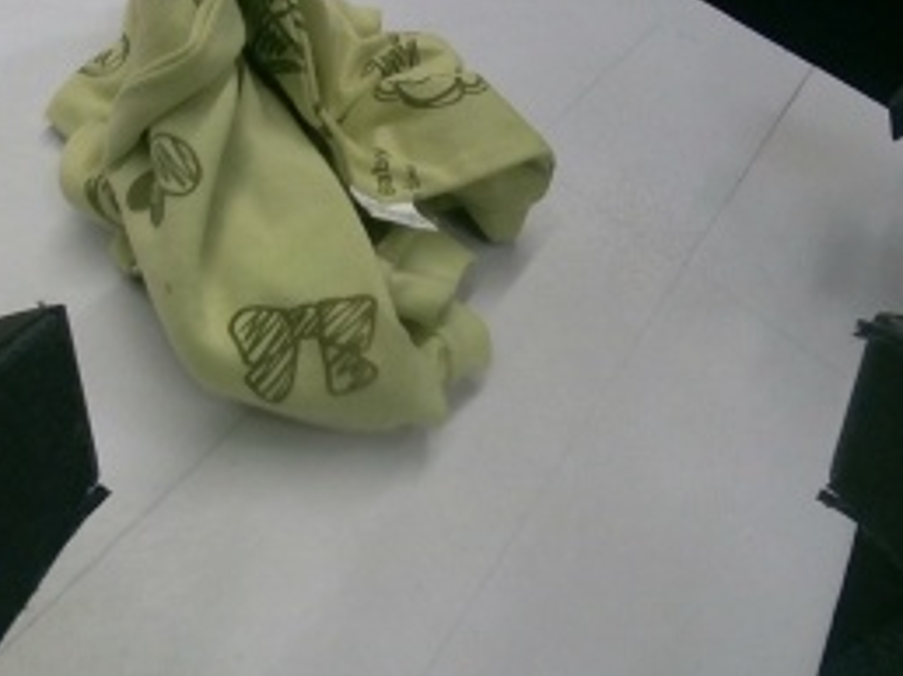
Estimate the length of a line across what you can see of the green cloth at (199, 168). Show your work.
Actual span ≈ 16.4 cm
Edges: (50, 119), (468, 259)
Apparent span = √((468 − 50)² + (259 − 119)²) = 441 px
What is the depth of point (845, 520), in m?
0.293
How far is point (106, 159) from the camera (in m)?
0.228
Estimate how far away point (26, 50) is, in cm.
31.1
